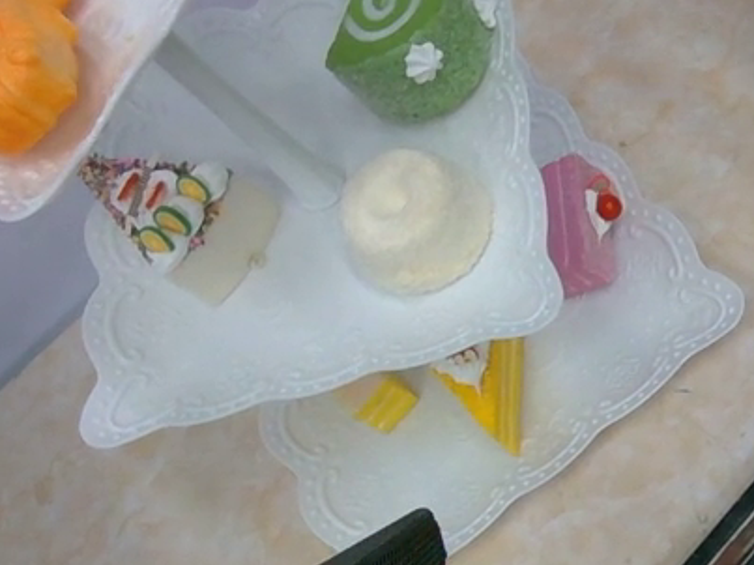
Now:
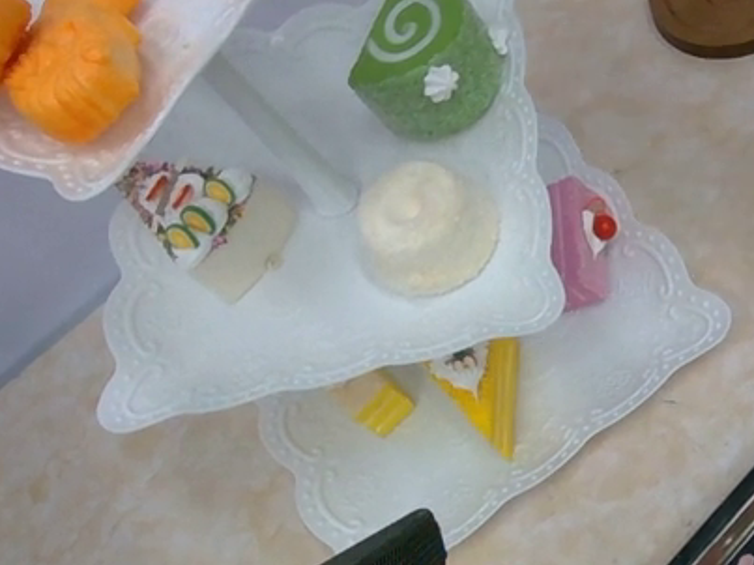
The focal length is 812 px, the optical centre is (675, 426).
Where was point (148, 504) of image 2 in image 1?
[153, 505]
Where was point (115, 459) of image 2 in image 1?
[118, 459]
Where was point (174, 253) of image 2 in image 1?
[150, 257]
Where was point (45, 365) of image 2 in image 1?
[45, 363]
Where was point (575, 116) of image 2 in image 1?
[576, 87]
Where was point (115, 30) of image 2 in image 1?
[45, 26]
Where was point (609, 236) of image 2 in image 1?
[613, 216]
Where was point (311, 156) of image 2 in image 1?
[290, 146]
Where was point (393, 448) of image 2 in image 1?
[397, 444]
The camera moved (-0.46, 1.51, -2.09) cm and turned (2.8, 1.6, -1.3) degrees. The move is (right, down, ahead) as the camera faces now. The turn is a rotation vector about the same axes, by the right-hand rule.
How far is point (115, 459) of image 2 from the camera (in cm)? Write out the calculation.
Match in image 1: (118, 459)
Lens distortion: too large to triangulate
Estimated depth ≈ 49.9 cm
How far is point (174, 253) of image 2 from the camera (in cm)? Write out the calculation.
Match in image 1: (150, 257)
Lens distortion: small
With the camera's turn undone = (150, 257) rotated by (-2.8, -1.6, 1.3) degrees = (126, 283)
Parallax in x = 126 − 174 = -48 px
Pixels from centre = 126 − 675 = -549 px
Depth = (focal length × move right − pixels from centre × move ahead) ÷ parallax = (812 × (-0.46) − (-549) × (-2.09)) ÷ (-48) = (-373.52 − 1147.41) ÷ (-48) = -1520.93 ÷ (-48) = 31.7 cm
